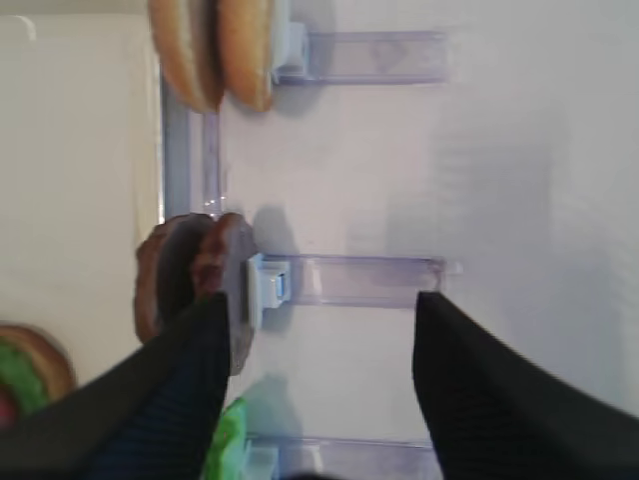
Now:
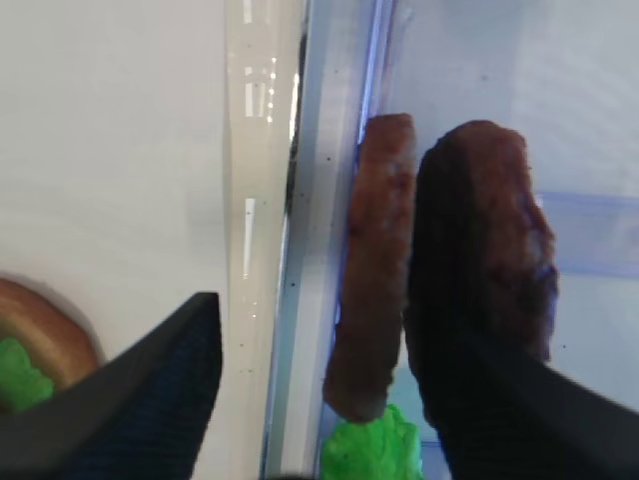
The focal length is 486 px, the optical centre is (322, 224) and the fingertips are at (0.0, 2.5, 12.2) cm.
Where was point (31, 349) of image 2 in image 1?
[32, 363]
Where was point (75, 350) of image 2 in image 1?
[56, 366]
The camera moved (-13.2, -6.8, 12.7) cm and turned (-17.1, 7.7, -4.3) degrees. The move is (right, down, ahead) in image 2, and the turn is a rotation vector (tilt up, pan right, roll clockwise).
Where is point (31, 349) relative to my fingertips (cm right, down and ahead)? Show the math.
Same point in image 1: (32, 363)
Lens distortion: small
With the camera's turn undone = (32, 363) rotated by (17.1, -7.7, 4.3) degrees = (-58, 194)
Shift in y = 194 - 349 = -155 px
Pixels from centre = 194 - 224 = -30 px
Depth = (focal length · move down - pixels from centre · move ahead) / shift = (486 · (-6.8) - (-30) · 12.7) / (-155) = (-3304.8 - (-381)) / (-155) = -2923.8 / (-155) = 18.9 cm
Right of the camera ≈ -11.2 cm
Down from the camera ≈ 4.8 cm
From the fingertips = (right, down, depth) - fingertips = (-11.2, 4.8, 18.9) - (0.0, 2.5, 12.2) = (-11.2, 2.3, 6.7) cm
Between the fingers? no
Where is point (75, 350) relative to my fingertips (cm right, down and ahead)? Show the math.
Same point in image 1: (56, 366)
Lens distortion: small
With the camera's turn undone = (56, 366) rotated by (17.1, -7.7, 4.3) degrees = (-29, 199)
Shift in y = 199 - 350 = -151 px
Pixels from centre = 199 - 224 = -25 px
Depth = (focal length · move down - pixels from centre · move ahead) / shift = (486 · (-6.8) - (-25) · 12.7) / (-151) = (-3304.8 - (-317.5)) / (-151) = -2987.3 / (-151) = 19.8 cm
Right of the camera ≈ -10.0 cm
Down from the camera ≈ 5.0 cm
From the fingertips = (right, down, depth) - fingertips = (-10.0, 5.0, 19.8) - (0.0, 2.5, 12.2) = (-10.0, 2.5, 7.6) cm
Between the fingers? no
